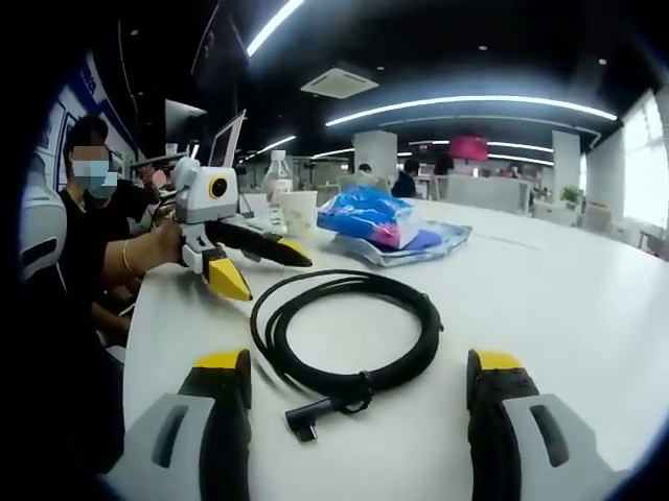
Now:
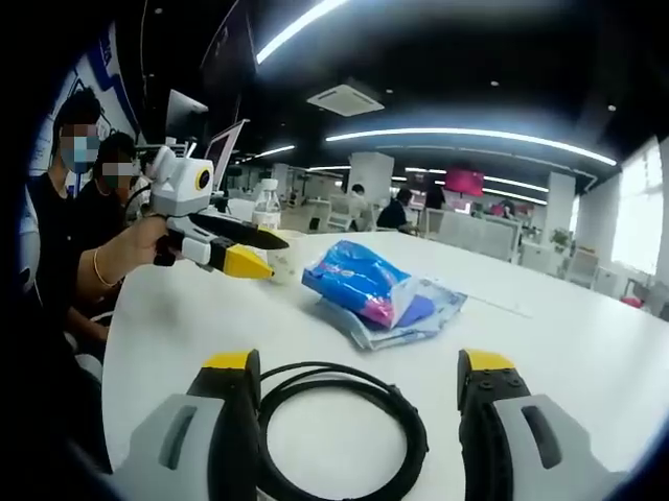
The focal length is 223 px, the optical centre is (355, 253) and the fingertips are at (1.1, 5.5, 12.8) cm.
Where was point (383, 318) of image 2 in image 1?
[391, 239]
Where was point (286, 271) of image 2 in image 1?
[302, 225]
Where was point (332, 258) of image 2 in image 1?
[342, 202]
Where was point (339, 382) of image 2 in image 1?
[354, 286]
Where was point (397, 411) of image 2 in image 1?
[410, 301]
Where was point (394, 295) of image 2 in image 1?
[399, 220]
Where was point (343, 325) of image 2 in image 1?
[356, 251]
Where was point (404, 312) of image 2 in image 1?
[411, 239]
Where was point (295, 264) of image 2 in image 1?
[309, 217]
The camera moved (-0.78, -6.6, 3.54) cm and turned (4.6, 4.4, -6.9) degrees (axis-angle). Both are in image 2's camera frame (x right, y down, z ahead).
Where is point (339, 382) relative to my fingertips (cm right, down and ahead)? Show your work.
Same point in image 1: (354, 286)
Lens distortion: too large to triangulate
Estimated depth ≈ 16.9 cm
Right of the camera ≈ -1.4 cm
Down from the camera ≈ 11.2 cm
From the fingertips = (right, down, depth) - fingertips = (-1.4, 11.2, 16.9) - (1.1, 5.5, 12.8) = (-2.5, 5.7, 4.1) cm
Would closing now pinch that exact spot? no
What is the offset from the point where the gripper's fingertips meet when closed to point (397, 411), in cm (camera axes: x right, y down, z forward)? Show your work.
Same point in image 1: (410, 301)
Lens distortion: too large to triangulate
Estimated depth ≈ 14.0 cm
Right of the camera ≈ 3.3 cm
Down from the camera ≈ 12.5 cm
From the fingertips = (right, down, depth) - fingertips = (3.3, 12.5, 14.0) - (1.1, 5.5, 12.8) = (2.2, 7.0, 1.2) cm
Would closing now pinch that exact spot? no
